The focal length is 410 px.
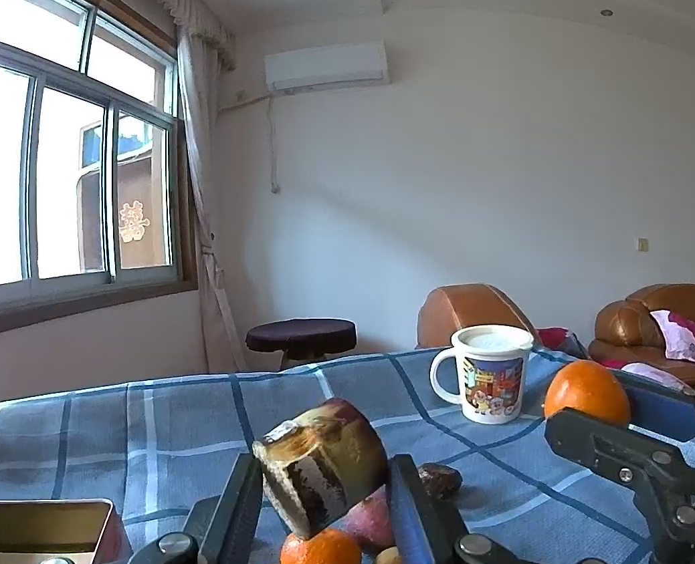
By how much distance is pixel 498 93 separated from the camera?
2.443 meters

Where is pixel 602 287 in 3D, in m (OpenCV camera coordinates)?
(1.722, -0.039, 2.411)

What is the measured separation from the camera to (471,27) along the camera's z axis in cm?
243.0

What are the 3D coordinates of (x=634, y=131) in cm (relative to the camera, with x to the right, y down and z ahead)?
(206.4, -120.4, 231.3)

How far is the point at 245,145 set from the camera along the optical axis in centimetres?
268.2

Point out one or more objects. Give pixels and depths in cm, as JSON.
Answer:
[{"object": "reddish tuber", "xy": [372, 518], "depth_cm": 21.4}]

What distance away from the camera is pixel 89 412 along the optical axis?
0.377 m

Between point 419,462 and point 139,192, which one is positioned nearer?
point 419,462

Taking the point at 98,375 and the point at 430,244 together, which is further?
the point at 430,244

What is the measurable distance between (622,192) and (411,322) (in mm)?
1787

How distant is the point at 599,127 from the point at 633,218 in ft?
2.196

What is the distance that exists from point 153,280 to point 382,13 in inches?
93.20

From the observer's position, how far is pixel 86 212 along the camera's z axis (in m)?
1.618

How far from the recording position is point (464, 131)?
2.492m

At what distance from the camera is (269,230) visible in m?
2.698

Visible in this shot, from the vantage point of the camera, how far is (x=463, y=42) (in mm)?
2446

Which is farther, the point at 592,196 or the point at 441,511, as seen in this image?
the point at 592,196

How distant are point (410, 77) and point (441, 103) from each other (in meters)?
0.274
